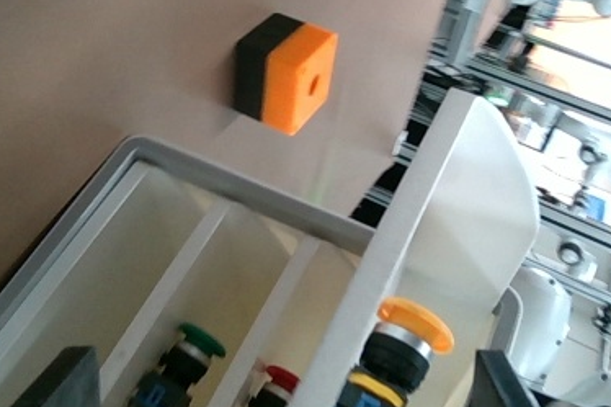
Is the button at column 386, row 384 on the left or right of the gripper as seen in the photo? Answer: right
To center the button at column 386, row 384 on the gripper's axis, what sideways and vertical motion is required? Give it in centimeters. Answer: 3.5cm right, 4.7cm down
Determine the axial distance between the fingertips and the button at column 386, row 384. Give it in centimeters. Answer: 9.6cm
